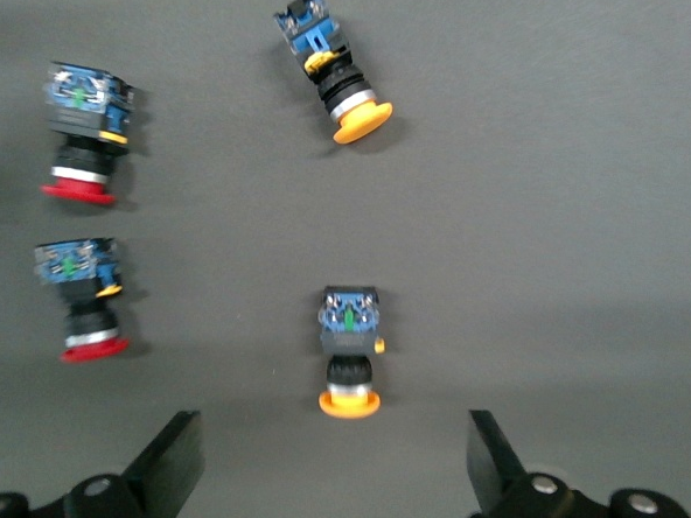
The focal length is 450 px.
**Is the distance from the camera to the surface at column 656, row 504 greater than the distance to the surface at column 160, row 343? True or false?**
False.

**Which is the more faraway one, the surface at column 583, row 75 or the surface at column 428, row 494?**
The surface at column 428, row 494 is farther.

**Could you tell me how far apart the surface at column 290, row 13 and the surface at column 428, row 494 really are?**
Around 33 cm.

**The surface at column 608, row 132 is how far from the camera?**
About 28 cm from the camera.

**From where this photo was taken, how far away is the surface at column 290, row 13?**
I'd estimate 25 cm.

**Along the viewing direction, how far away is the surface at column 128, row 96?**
The camera is 29 cm from the surface at column 128, row 96.

